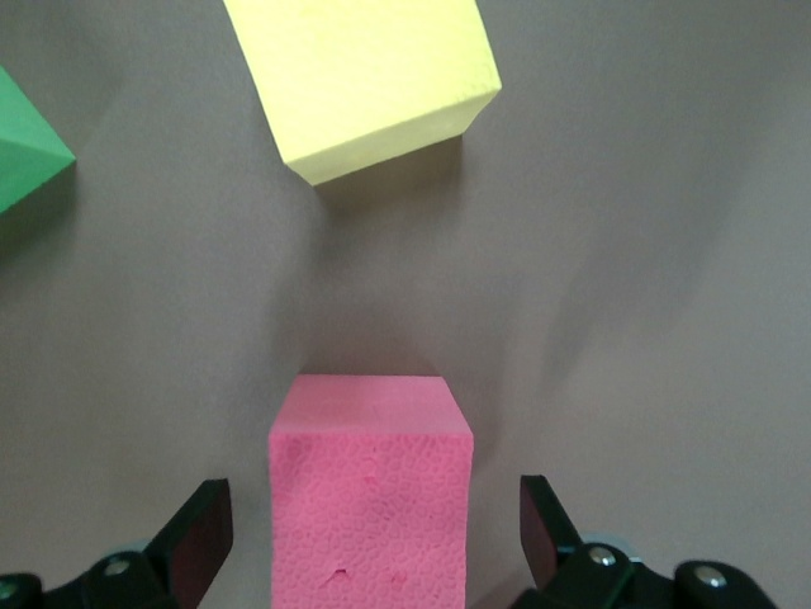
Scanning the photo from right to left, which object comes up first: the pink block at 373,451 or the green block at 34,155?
The pink block.
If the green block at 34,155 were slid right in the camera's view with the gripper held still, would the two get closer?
Yes.
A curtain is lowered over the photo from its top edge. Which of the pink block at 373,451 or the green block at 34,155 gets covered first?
The green block.
